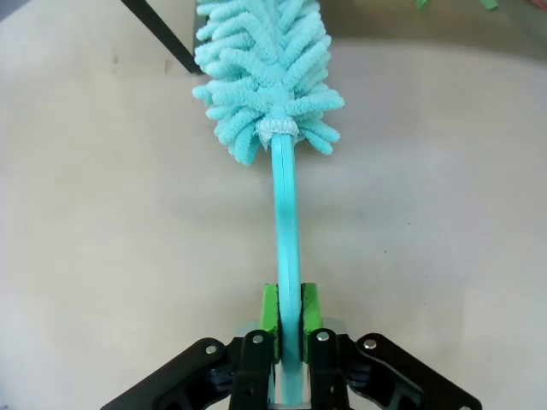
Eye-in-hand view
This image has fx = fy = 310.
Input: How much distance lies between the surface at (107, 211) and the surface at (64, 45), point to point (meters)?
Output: 0.202 m
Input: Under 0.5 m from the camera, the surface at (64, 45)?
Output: Yep
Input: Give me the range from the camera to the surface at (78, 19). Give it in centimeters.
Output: 24.4 cm
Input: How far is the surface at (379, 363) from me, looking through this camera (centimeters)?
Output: 8.8 cm
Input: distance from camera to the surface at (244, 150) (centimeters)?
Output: 13.8 cm
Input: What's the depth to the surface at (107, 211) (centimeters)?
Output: 23.4 cm
